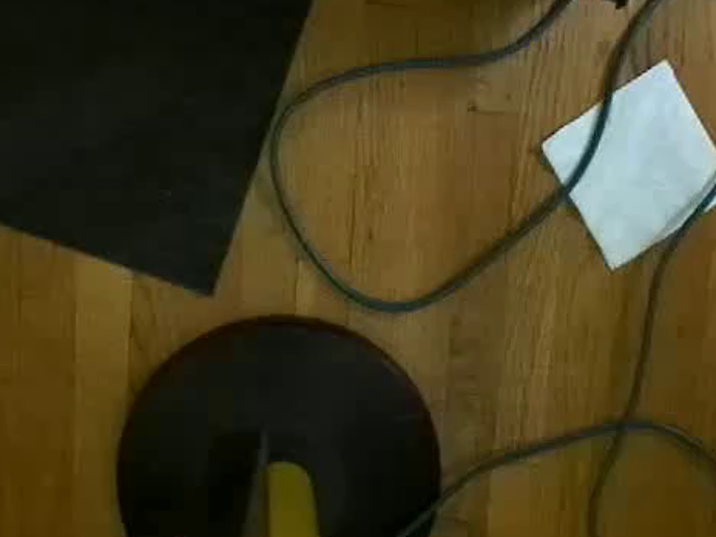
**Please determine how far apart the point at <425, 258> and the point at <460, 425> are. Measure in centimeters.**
19.1 cm.

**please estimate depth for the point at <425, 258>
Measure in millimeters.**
1186 mm.

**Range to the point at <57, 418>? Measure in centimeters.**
118.5 cm.

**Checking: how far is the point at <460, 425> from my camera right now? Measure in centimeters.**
122.7 cm.

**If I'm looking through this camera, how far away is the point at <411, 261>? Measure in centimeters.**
118.6 cm.

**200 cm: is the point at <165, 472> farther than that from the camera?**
No.

